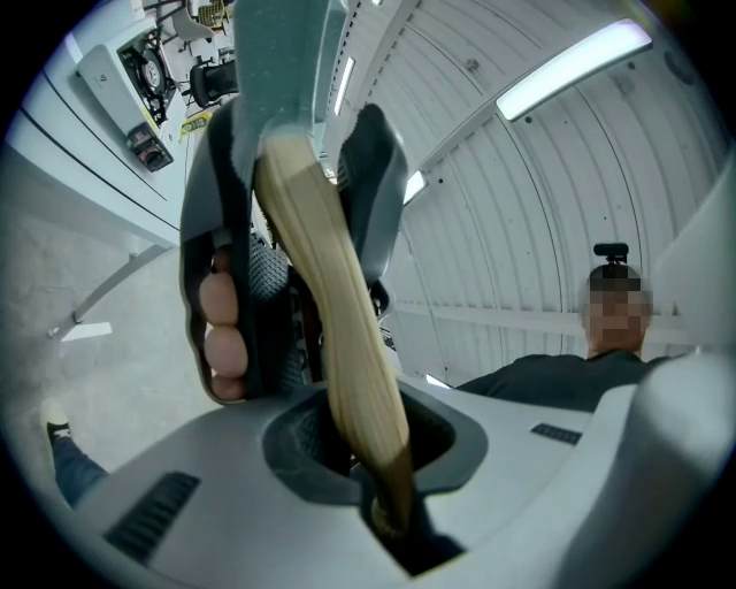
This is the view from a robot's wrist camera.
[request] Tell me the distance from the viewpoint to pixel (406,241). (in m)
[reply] 2.719 metres
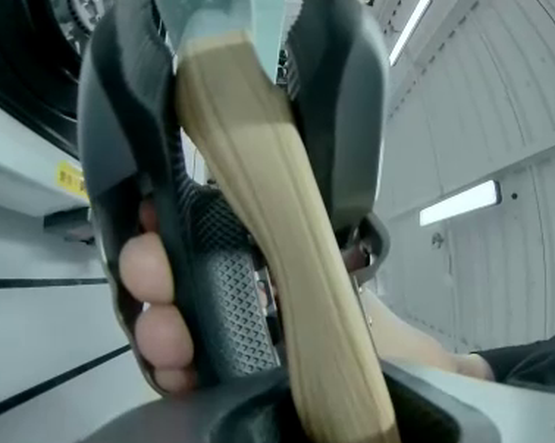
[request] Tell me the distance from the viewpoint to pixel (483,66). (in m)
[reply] 1.366 metres
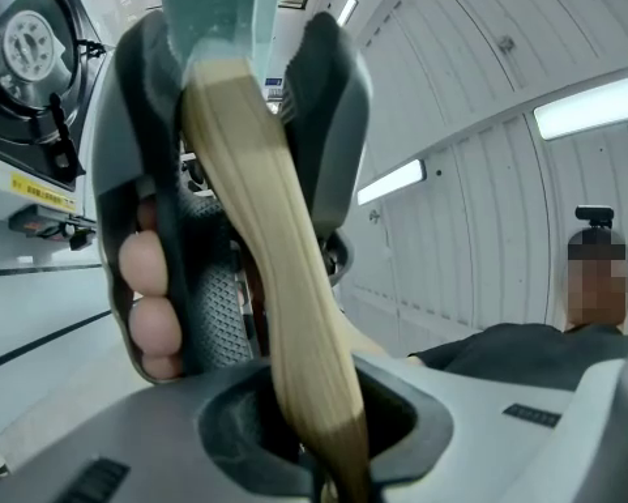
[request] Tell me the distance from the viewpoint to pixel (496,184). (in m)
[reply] 1.230 metres
